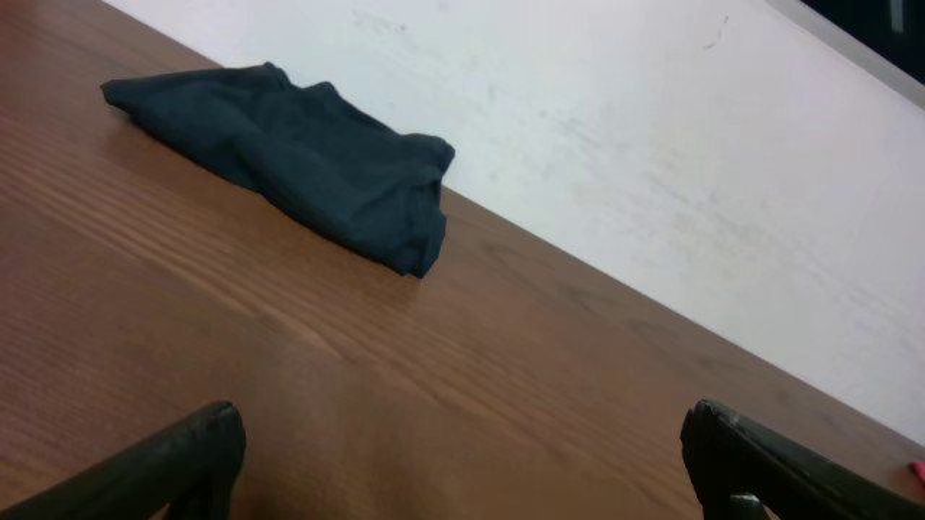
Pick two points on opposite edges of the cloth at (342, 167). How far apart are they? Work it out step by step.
Actual size: about 28.4 cm
Opposite edges: (158, 75), (444, 218)
Apparent size = sqrt((444 - 158)^2 + (218 - 75)^2) = 320 px
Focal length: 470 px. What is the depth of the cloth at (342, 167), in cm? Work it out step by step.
Depth = focal length * actual size / apparent size = 470 * 28.4 / 320 = 41.7 cm
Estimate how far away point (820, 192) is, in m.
0.564
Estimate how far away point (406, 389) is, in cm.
31.7
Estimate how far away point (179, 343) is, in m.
0.263
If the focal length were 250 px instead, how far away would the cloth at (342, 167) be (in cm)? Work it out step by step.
Depth = focal length * actual size / apparent size = 250 * 28.4 / 320 = 22.2 cm
